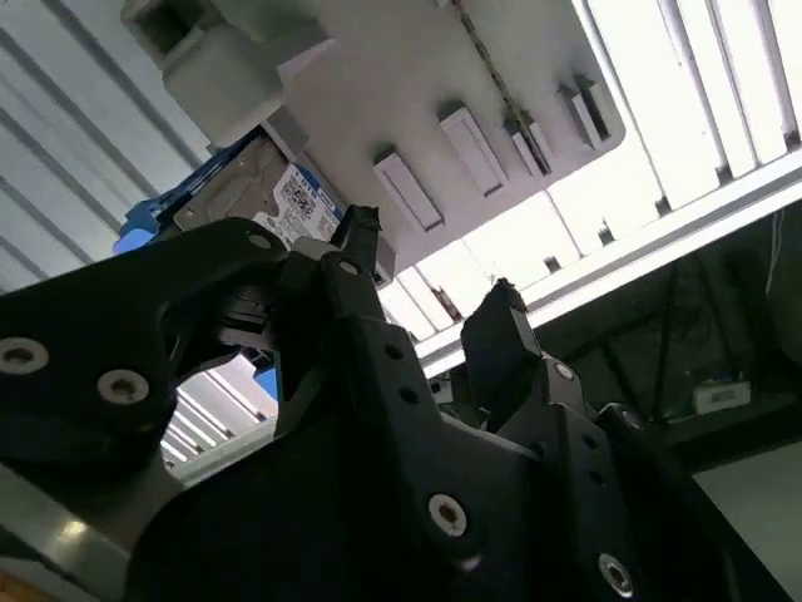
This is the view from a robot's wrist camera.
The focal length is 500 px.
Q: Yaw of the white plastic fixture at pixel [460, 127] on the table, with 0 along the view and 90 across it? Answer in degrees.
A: Approximately 39 degrees
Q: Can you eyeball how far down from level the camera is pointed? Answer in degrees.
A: Approximately 57 degrees
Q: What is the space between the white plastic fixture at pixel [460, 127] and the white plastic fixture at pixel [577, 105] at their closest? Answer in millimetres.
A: Approximately 46 millimetres
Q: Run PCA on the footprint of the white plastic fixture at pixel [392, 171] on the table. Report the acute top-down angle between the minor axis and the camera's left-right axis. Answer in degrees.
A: Approximately 39 degrees
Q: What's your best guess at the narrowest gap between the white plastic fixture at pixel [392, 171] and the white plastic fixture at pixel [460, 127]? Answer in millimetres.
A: Approximately 29 millimetres
